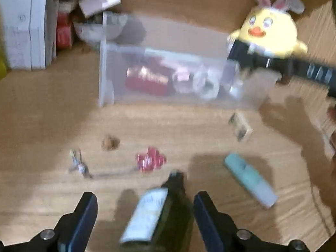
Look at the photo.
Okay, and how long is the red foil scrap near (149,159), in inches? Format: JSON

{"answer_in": 1.1}

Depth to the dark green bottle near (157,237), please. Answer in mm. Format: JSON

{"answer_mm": 95}

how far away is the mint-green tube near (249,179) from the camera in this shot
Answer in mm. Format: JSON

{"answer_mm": 178}

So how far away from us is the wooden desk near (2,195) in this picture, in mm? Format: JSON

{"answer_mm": 137}

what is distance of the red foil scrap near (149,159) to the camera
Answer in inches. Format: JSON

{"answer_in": 7.5}

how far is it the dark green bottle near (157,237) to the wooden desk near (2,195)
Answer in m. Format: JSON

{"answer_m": 0.141}

